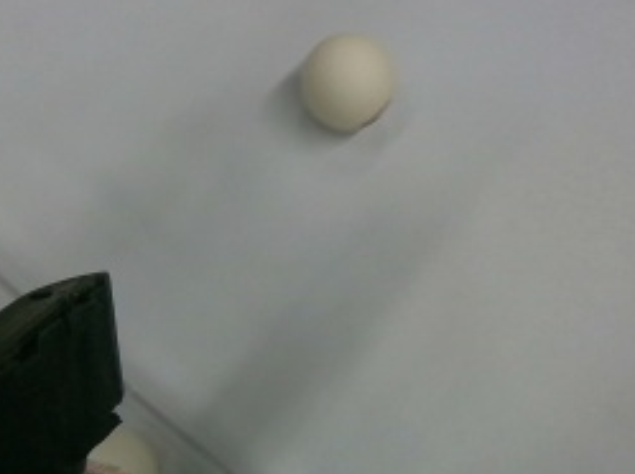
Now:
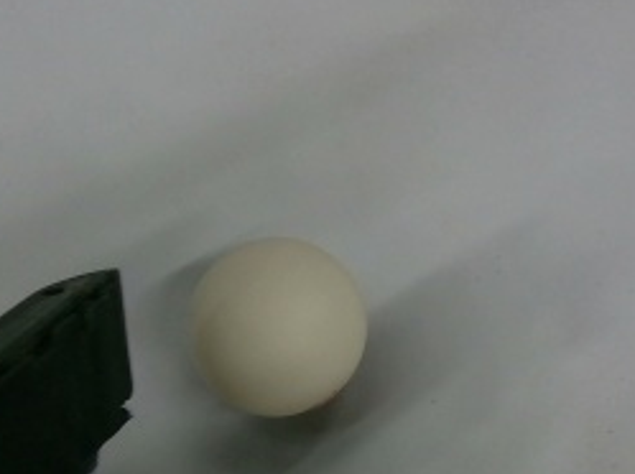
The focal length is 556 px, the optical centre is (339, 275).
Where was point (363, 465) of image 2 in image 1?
[411, 154]
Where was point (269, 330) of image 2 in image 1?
[352, 65]
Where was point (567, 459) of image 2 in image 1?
[518, 126]
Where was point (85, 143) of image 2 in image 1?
[200, 29]
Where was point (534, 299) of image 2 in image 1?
[476, 50]
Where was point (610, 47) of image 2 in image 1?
out of view
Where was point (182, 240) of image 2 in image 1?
[274, 67]
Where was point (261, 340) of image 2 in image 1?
[350, 71]
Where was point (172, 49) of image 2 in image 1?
out of view
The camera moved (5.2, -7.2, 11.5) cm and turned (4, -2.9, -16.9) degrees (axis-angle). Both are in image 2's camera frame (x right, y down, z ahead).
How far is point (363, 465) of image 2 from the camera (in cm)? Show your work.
Same point in image 1: (411, 154)
Lens distortion: small
Corrected for the turn = (411, 154) rotated by (-4, 2.9, 16.9) degrees = (465, 223)
Disparity in y = 223 − 465 = -242 px
Pixels from centre = 223 − 275 = -52 px
Depth = (focal length × move down − pixels from centre × move ahead) / disparity = (556 × (-7.2) − (-52) × 11.5) / (-242) = (-4003.2 − (-598)) / (-242) = -3405.2 / (-242) = 14.1 cm
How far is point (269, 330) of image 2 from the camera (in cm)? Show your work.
Same point in image 1: (352, 65)
Lens distortion: small
Corrected for the turn = (352, 65) rotated by (-4, 2.9, 16.9) degrees = (433, 123)
Disparity in y = 123 − 330 = -207 px
Pixels from centre = 123 − 275 = -152 px
Depth = (focal length × move down − pixels from centre × move ahead) / disparity = (556 × (-7.2) − (-152) × 11.5) / (-207) = (-4003.2 − (-1748)) / (-207) = -2255.2 / (-207) = 10.9 cm
